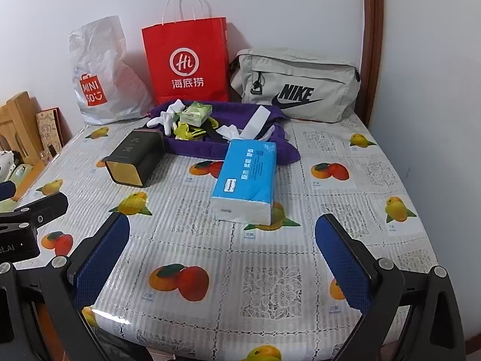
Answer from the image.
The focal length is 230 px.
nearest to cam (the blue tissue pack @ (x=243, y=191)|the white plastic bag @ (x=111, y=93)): The blue tissue pack.
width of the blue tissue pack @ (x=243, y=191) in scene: 8.6 cm.
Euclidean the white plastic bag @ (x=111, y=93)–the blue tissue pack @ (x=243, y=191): 48.6 cm.
